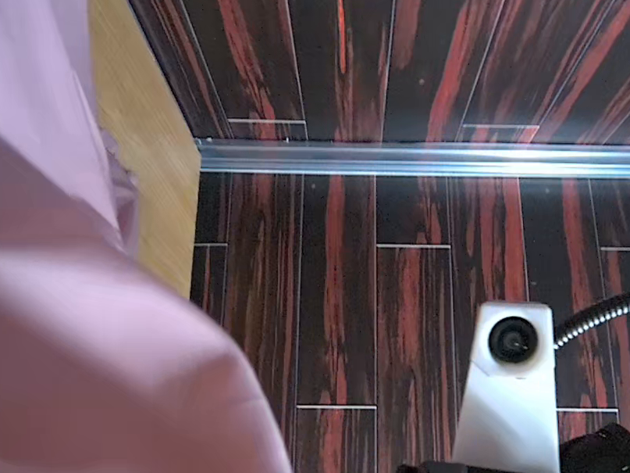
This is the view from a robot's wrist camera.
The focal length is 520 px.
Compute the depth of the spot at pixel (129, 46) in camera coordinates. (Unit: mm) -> 574 mm
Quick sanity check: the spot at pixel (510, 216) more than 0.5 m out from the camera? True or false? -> true
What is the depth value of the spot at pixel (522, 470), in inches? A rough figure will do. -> 8 in
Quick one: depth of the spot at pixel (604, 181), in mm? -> 810 mm
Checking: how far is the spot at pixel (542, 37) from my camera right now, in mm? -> 617 mm
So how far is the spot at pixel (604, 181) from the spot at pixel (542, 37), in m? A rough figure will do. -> 0.30 m
